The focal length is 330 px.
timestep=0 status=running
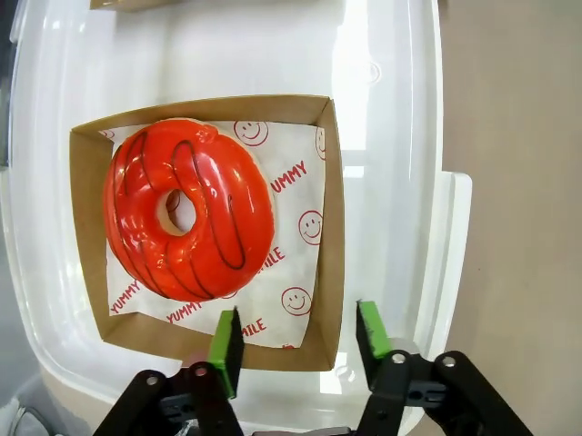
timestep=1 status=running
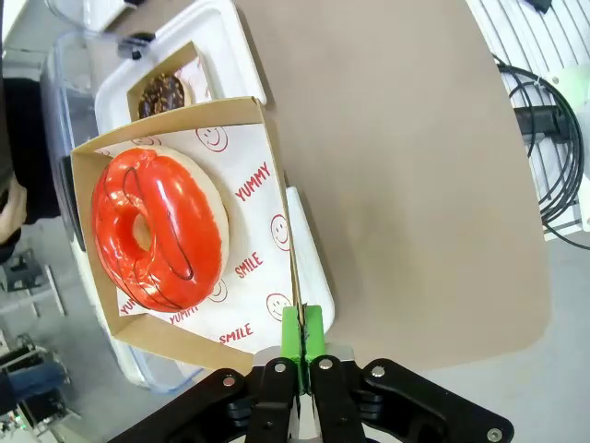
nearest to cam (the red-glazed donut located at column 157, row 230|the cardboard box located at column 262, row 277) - the red-glazed donut
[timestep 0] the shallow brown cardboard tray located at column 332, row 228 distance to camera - 15.7 centimetres
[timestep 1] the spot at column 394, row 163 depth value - 33.5 centimetres
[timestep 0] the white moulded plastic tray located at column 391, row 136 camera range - 15.4 centimetres
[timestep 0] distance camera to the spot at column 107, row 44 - 16.4 centimetres
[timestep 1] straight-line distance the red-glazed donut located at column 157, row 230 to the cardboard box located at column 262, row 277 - 6.0 centimetres
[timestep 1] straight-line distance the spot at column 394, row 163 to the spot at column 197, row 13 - 31.5 centimetres
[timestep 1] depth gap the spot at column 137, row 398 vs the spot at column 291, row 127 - 189.5 centimetres
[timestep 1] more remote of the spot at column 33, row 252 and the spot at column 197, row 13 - the spot at column 33, row 252
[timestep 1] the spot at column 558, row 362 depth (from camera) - 76.7 centimetres
